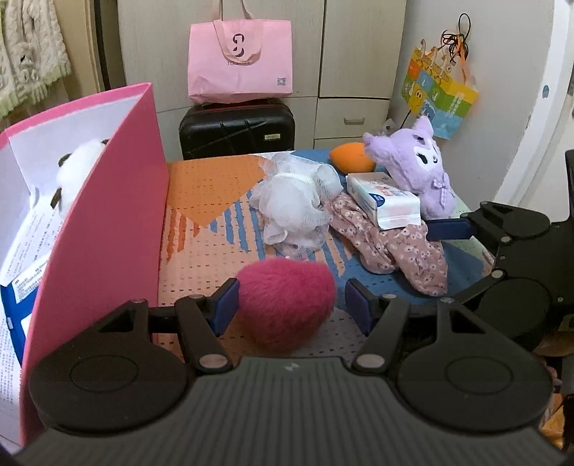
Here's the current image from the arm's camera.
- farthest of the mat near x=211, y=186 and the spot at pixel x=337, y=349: the mat near x=211, y=186
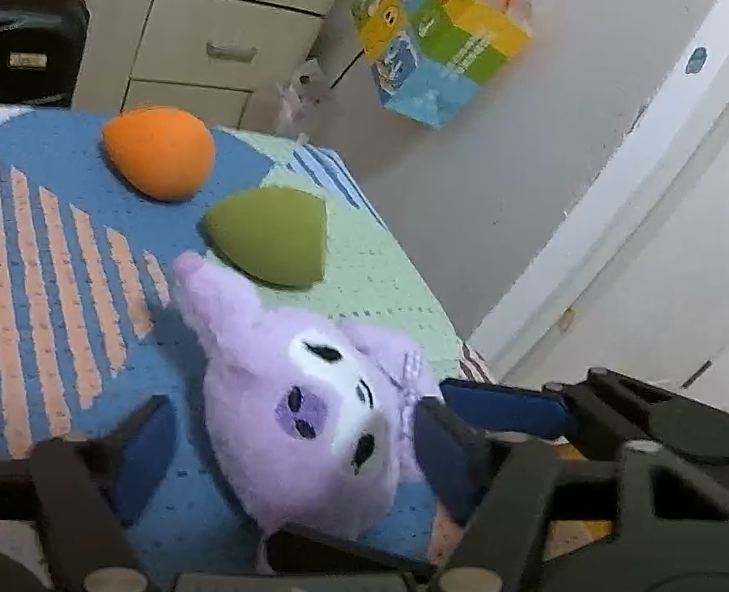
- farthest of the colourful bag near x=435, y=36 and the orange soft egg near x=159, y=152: the colourful bag
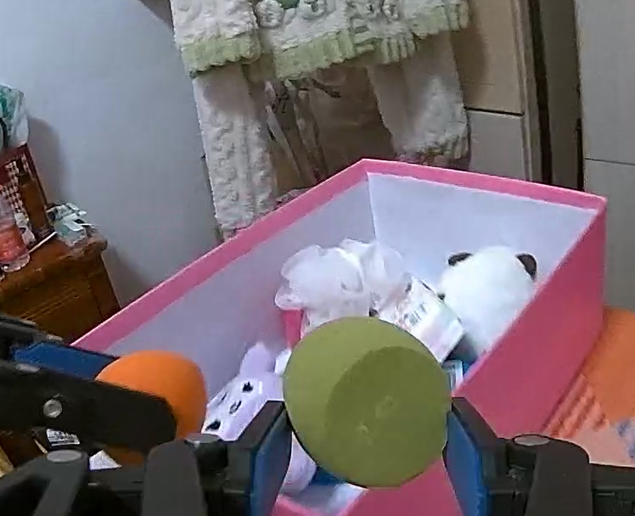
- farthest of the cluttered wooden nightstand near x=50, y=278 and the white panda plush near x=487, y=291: the cluttered wooden nightstand
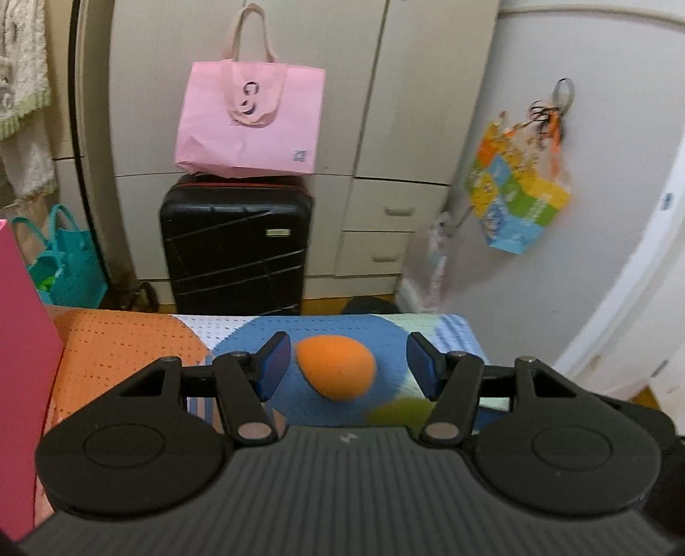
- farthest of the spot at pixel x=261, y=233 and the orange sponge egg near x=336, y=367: the spot at pixel x=261, y=233
